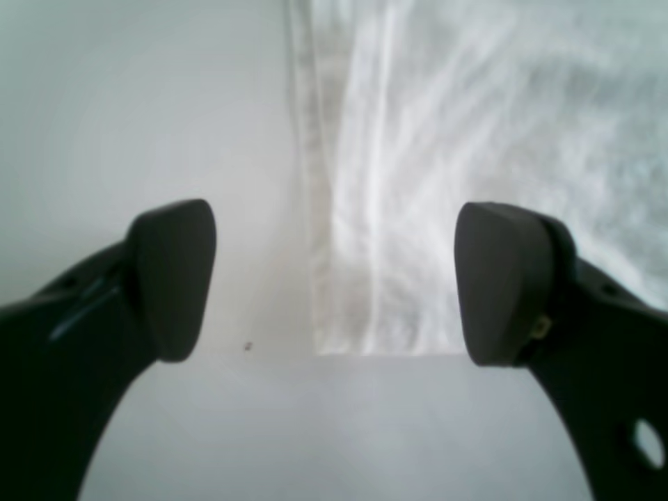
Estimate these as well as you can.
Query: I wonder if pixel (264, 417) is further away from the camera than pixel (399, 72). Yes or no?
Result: no
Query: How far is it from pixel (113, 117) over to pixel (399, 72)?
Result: 5.7 inches or so.
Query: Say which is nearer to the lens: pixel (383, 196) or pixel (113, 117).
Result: Pixel (383, 196) is nearer.
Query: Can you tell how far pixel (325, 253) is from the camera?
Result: Roughly 6.3 inches from the viewpoint.
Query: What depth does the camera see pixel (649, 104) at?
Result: It's 6.7 inches away.
